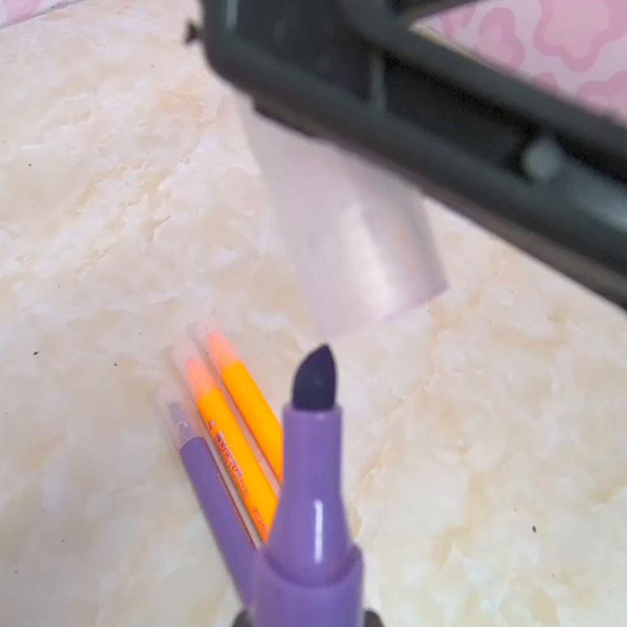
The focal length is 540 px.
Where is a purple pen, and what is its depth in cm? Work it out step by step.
Position in the image: (310, 512)
Endpoints: (254, 582), (363, 582)
Apparent size = 363 - 254 = 109 px
True size ~ 1.3 cm
Depth = focal length * true size / apparent size = 540 * 1.3 / 109 = 6.4 cm
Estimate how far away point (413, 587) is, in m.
0.271
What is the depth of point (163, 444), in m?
0.297
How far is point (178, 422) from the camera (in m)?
0.296
